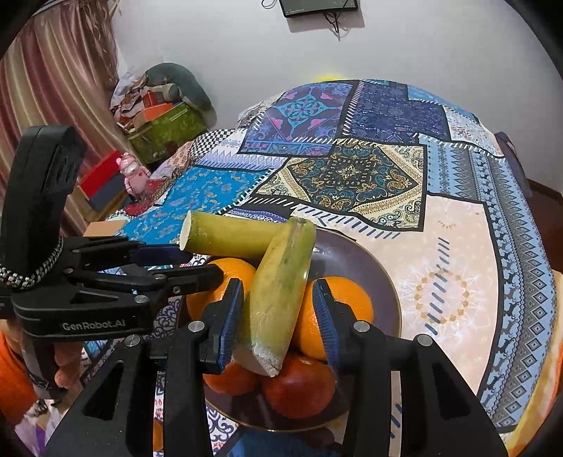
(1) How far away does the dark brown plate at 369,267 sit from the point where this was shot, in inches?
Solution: I'd say 7.2 in.
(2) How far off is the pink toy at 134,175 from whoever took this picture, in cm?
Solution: I'd say 79.5 cm.
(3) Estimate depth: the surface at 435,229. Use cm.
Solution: Looks like 19.3 cm.
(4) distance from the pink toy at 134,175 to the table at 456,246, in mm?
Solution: About 1065 mm.
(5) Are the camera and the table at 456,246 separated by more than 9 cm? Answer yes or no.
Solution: yes
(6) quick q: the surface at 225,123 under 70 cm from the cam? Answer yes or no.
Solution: no
